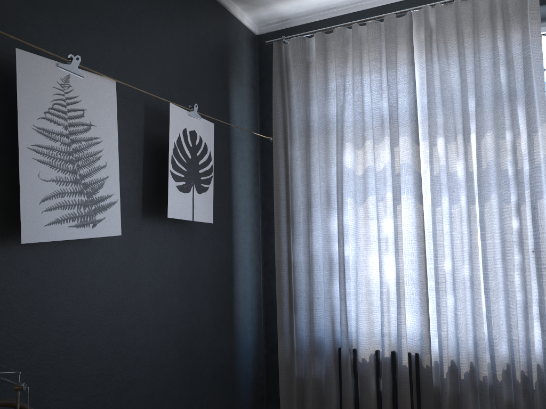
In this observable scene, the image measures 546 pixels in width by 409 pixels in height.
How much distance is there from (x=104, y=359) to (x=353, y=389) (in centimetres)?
157

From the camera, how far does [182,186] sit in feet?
7.77

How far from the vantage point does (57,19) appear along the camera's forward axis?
1.87m

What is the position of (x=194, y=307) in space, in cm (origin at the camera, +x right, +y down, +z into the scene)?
(-43, 52, 260)

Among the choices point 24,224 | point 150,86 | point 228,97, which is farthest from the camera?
point 228,97

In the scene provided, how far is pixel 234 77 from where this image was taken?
3.16 metres

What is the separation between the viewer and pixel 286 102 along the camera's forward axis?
316cm

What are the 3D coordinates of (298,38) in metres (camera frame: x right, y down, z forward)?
(0.17, -1.16, 3.14)

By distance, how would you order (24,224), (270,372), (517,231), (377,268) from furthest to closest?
1. (270,372)
2. (377,268)
3. (517,231)
4. (24,224)

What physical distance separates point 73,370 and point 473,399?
2.05 m

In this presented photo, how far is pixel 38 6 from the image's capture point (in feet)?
5.86

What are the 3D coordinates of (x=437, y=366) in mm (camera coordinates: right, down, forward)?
(926, 871, 2661)

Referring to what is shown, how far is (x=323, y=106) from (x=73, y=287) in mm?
1890

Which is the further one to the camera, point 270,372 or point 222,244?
point 270,372

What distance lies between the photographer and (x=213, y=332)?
9.04ft

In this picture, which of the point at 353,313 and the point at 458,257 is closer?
the point at 458,257

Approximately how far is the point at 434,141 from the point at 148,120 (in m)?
1.58

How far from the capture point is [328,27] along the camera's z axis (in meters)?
3.06

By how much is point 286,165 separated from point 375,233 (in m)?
0.73

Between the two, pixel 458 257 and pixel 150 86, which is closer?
pixel 150 86

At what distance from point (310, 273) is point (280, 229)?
0.35 m

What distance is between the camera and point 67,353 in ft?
5.98

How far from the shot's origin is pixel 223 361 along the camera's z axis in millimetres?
2832
